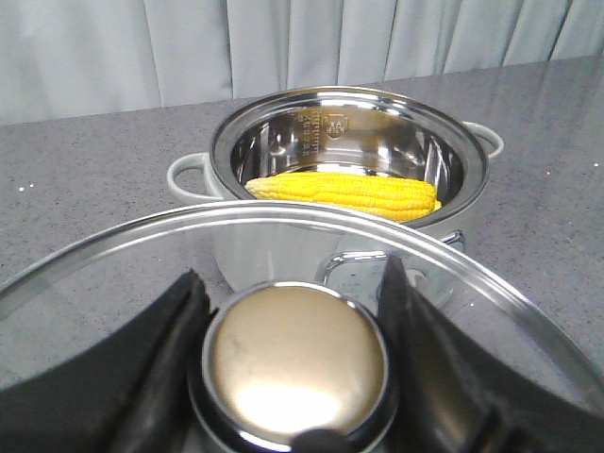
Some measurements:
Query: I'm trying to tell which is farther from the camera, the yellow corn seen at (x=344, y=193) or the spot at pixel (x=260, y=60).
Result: the spot at pixel (x=260, y=60)
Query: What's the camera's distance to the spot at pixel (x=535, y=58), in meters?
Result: 0.949 meters
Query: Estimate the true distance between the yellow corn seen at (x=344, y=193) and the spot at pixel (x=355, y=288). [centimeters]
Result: 20.7 centimeters
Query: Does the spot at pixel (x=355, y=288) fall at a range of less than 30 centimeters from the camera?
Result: yep
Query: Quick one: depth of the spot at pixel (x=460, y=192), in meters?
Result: 0.353 meters
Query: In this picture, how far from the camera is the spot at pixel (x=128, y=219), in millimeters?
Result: 525 millimeters
